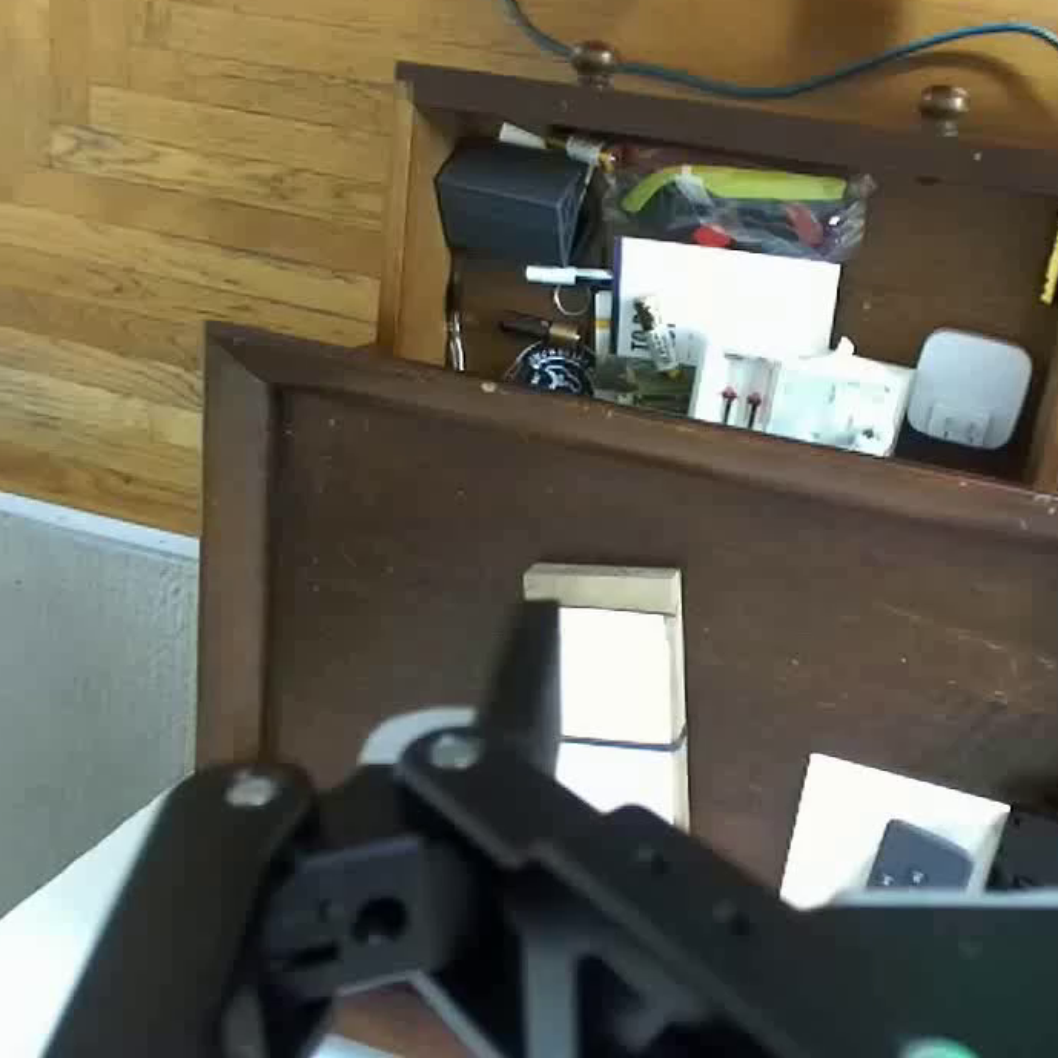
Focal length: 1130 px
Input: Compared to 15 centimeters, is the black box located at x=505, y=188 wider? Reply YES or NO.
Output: NO
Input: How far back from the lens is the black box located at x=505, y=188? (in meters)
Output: 0.623 meters
